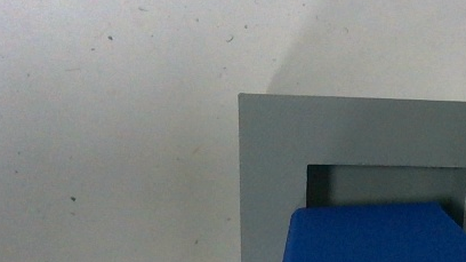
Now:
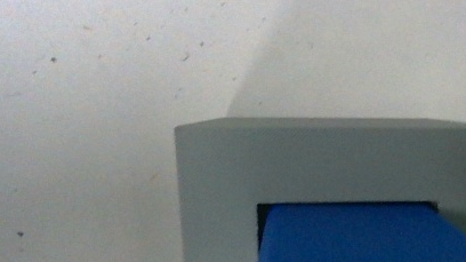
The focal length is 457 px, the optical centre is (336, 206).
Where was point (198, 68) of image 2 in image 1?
[242, 49]
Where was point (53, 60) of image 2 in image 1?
[109, 38]
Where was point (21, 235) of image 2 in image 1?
[73, 199]
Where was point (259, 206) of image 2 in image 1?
[309, 167]
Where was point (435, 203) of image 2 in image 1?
[464, 170]
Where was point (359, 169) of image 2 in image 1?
[397, 138]
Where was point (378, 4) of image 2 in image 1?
out of view
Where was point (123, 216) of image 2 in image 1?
[168, 185]
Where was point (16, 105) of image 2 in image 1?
[74, 79]
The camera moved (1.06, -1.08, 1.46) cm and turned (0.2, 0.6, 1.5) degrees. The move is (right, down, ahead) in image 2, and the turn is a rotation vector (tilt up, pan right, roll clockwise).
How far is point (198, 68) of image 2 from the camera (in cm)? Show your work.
Match in image 1: (242, 49)
Lens distortion: small
Without the rotation = (242, 49) rotated by (-0.2, -0.6, -1.5) degrees = (233, 53)
Parallax in x = 233 - 198 = 35 px
Pixels from centre = 233 - 336 = -103 px
Depth = (focal length · move right - pixels from centre · move ahead) / parallax = (457 · 1.06 - (-103) · 1.46) / 35 = (484.42 - (-150.38)) / 35 = 634.8 / 35 = 18.1 cm
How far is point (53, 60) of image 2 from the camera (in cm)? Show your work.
Match in image 1: (109, 38)
Lens distortion: small
Without the rotation = (109, 38) rotated by (-0.2, -0.6, -1.5) degrees = (99, 45)
Parallax in x = 99 - 53 = 46 px
Pixels from centre = 99 - 336 = -237 px
Depth = (focal length · move right - pixels from centre · move ahead) / parallax = (457 · 1.06 - (-237) · 1.46) / 46 = (484.42 - (-346.02)) / 46 = 830.44 / 46 = 18.1 cm
